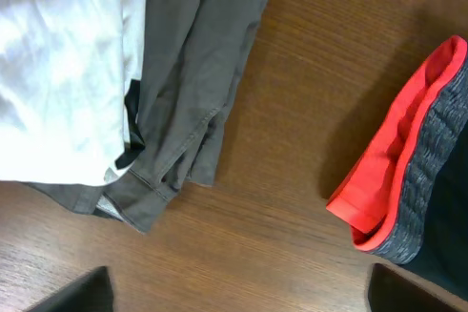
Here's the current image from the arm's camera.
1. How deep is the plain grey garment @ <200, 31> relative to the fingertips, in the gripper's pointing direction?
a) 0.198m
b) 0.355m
a
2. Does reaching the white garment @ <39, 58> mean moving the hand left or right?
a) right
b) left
b
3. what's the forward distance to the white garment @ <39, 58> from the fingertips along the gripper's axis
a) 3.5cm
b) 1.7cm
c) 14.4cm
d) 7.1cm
c
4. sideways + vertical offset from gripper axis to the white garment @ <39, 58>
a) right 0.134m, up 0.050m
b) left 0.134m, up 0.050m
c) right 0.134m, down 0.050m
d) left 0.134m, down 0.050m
b
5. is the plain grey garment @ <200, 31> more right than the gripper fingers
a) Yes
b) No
b
